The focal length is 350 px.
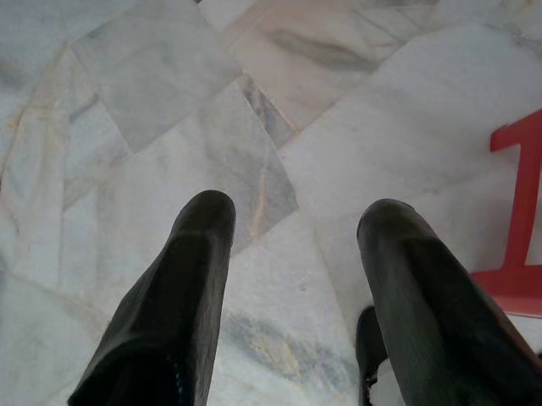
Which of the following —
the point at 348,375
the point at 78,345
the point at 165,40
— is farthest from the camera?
the point at 165,40

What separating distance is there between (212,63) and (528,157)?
2.137 feet

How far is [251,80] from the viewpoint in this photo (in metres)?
0.76

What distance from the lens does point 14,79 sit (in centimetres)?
91.0

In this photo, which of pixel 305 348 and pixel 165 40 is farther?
pixel 165 40

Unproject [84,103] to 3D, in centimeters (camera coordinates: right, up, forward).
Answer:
(-47.0, 24.6, 85.6)

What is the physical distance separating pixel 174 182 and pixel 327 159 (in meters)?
0.34

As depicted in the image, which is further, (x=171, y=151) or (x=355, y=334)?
(x=171, y=151)

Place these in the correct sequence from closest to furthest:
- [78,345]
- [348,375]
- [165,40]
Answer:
1. [348,375]
2. [78,345]
3. [165,40]

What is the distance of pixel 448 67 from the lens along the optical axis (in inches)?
27.19

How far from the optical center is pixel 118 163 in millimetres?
802

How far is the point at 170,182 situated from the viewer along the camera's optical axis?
2.502ft

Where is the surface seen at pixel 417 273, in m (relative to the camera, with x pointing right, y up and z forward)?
(0.029, -0.014, 0.068)

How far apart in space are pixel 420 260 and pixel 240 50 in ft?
2.65

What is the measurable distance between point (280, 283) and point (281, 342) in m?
0.11

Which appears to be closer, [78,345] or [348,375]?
[348,375]

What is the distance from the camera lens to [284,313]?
660 mm

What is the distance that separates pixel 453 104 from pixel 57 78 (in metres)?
0.95

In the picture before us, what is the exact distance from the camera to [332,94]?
0.72m

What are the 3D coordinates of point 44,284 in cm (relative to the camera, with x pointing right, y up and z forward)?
(-52.6, -19.3, 79.0)

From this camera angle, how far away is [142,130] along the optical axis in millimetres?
805

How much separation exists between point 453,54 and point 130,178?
0.74m

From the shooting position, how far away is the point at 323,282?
2.154ft
